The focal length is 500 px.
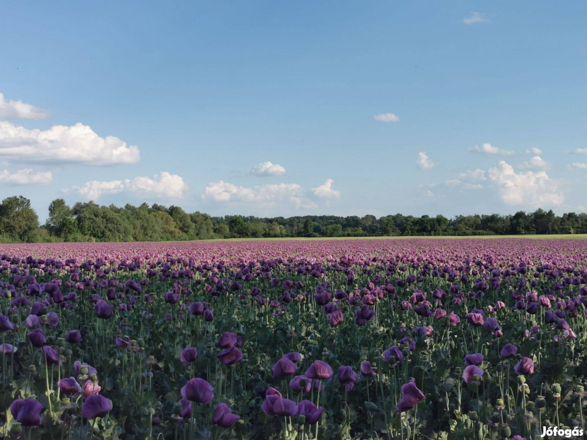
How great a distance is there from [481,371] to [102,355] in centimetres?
382

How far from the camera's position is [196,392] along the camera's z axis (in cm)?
264

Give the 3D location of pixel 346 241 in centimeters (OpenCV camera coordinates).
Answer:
(405, 167, 3794)

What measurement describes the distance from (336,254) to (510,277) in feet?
30.3

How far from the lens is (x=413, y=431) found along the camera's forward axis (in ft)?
10.6

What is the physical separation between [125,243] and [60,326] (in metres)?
36.2

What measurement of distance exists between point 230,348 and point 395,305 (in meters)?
6.21

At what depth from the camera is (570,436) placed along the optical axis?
11.2 feet

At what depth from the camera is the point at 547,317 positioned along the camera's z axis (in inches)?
221

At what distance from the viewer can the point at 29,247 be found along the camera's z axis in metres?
29.9

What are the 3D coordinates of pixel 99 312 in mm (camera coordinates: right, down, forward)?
(-1961, 938, 5008)

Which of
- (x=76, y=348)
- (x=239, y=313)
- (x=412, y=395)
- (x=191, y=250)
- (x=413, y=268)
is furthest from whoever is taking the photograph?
(x=191, y=250)

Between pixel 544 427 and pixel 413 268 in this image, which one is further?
pixel 413 268

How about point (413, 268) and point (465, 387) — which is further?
point (413, 268)

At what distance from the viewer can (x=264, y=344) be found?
224 inches

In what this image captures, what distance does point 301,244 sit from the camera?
1171 inches

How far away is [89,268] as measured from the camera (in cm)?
1116

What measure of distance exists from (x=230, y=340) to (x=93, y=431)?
1077mm

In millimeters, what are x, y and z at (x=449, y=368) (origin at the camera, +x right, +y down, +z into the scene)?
(1394, 1332, 4426)

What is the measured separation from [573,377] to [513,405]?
3.92 ft

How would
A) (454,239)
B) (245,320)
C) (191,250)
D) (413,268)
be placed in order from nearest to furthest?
(245,320) → (413,268) → (191,250) → (454,239)

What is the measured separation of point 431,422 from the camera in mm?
4059

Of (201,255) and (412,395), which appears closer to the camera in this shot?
(412,395)
